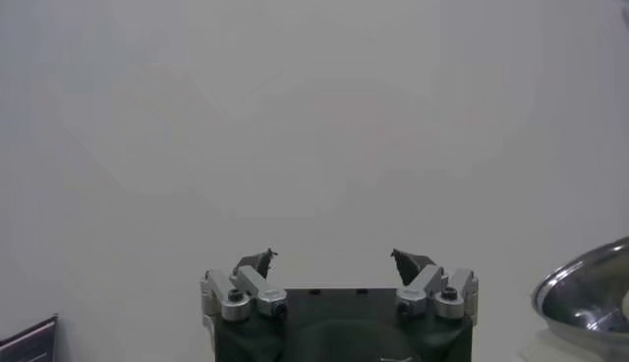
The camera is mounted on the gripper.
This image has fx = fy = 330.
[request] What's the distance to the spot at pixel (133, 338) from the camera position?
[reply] 0.652 metres
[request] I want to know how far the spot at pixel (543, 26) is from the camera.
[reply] 0.716 metres
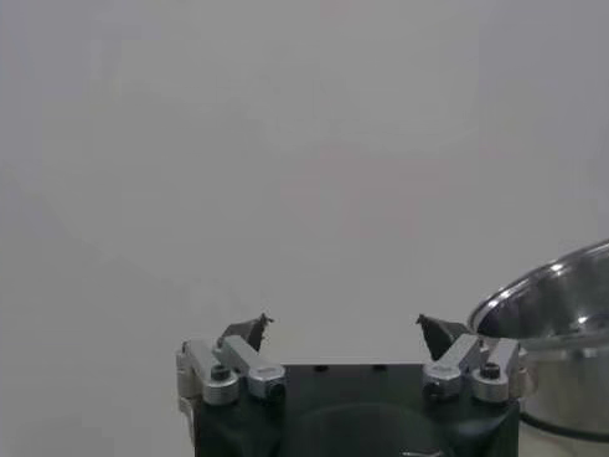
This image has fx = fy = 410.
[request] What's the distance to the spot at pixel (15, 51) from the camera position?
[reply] 0.614 metres
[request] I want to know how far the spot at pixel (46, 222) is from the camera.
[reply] 0.614 metres
